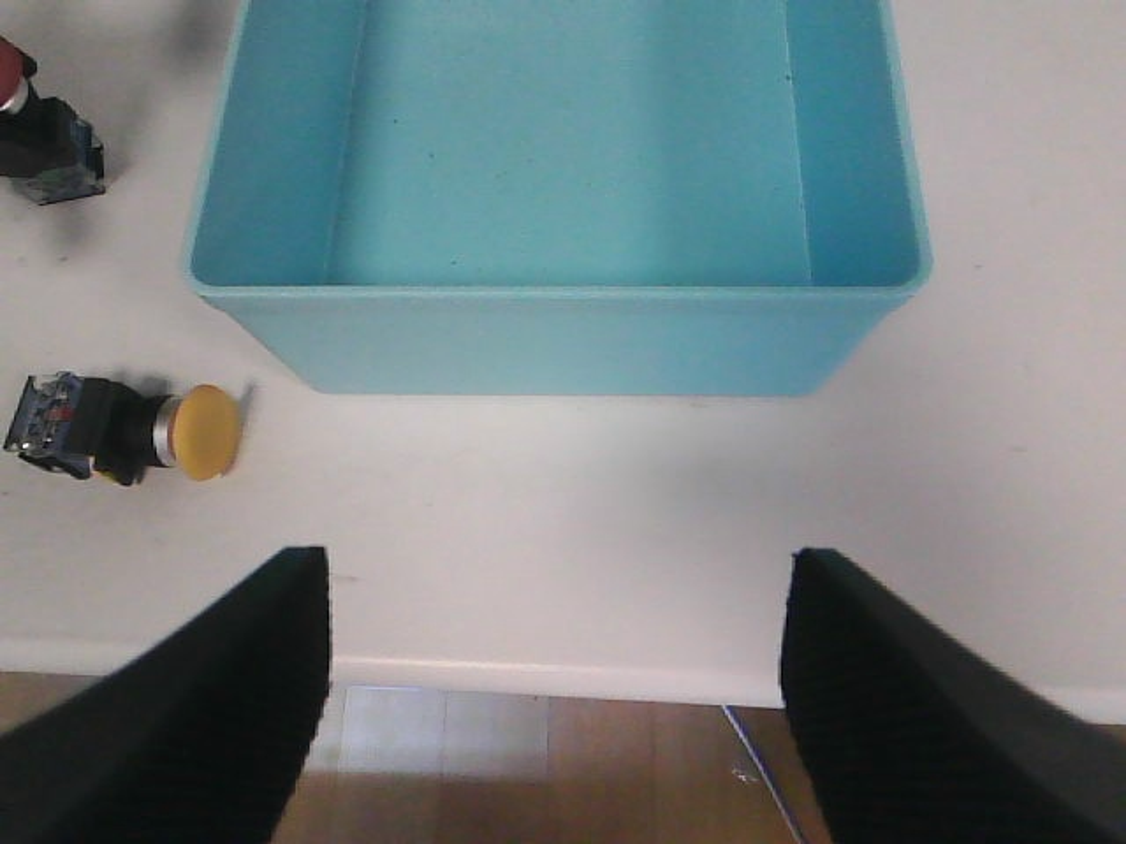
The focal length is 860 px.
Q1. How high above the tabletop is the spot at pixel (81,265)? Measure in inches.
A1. 0.0 inches

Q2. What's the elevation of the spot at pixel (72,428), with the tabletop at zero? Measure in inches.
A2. 1.2 inches

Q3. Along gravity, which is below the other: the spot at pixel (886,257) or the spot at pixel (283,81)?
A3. the spot at pixel (283,81)

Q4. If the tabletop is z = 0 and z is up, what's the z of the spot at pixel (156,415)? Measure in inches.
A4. 1.2 inches

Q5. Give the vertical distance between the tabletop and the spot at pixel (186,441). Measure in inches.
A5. 1.1 inches

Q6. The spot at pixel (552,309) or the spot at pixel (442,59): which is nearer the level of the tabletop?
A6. the spot at pixel (442,59)

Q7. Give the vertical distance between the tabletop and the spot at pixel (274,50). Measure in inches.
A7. 2.9 inches

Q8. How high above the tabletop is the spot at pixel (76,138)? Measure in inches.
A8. 1.3 inches

